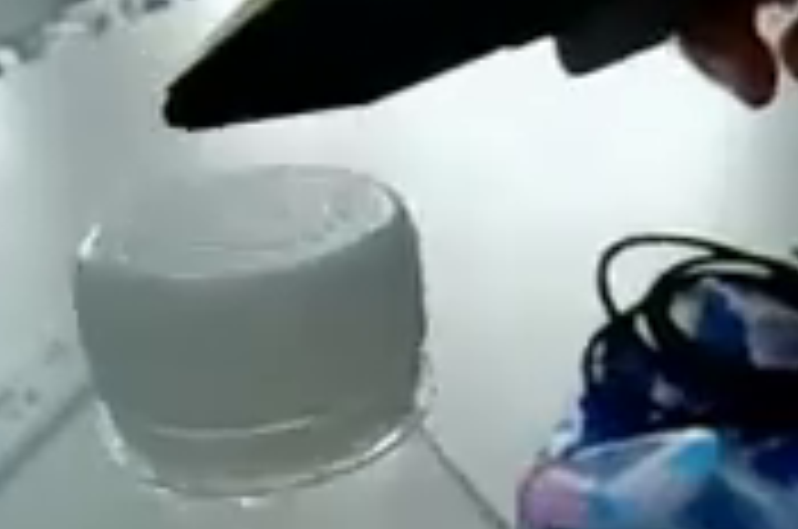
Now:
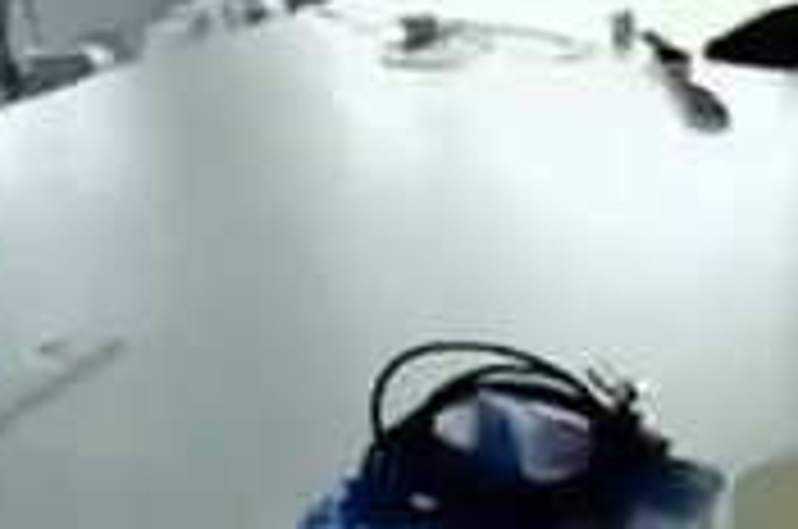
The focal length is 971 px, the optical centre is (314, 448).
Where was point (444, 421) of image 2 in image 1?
[679, 315]
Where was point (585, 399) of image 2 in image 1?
[792, 280]
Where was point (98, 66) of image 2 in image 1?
[6, 66]
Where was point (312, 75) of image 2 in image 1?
hidden
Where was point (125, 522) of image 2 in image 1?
hidden
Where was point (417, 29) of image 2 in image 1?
out of view
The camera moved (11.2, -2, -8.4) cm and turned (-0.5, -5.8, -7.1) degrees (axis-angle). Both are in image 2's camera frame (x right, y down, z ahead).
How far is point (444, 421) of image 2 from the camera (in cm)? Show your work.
In image 1: (679, 315)
Lens distortion: too large to triangulate
Depth by eye ~ 39.6 cm
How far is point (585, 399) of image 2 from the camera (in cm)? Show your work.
In image 1: (792, 280)
Lens distortion: too large to triangulate
Depth by eye ~ 39.6 cm
